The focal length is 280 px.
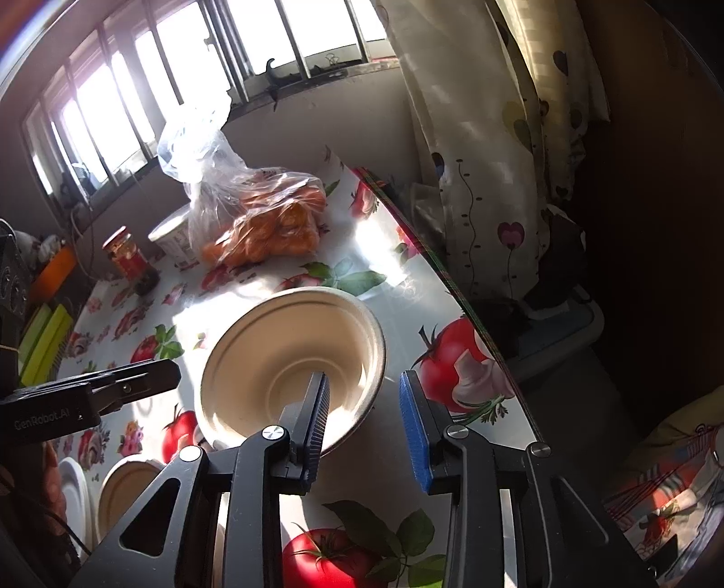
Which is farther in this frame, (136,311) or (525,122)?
(136,311)

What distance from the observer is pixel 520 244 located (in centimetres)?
35.0

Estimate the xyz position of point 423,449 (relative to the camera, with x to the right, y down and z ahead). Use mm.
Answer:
(18, 42, 74)

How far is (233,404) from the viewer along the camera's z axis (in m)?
0.174

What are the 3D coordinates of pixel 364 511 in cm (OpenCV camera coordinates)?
(0.2, 12.1, 13.4)

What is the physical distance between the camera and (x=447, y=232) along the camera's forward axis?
1.347ft

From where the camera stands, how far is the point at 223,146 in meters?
0.235

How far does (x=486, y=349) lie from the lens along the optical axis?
0.549ft

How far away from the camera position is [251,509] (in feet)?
0.155

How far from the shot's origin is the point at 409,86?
1.003 feet

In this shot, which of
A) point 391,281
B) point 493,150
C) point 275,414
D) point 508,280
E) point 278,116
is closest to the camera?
point 275,414

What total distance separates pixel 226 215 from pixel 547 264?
554 millimetres

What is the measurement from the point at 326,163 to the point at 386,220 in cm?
30.2

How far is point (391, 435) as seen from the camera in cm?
16.4

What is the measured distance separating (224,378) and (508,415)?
19.2 centimetres

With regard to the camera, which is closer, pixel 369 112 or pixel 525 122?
pixel 525 122

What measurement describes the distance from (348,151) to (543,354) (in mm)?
611
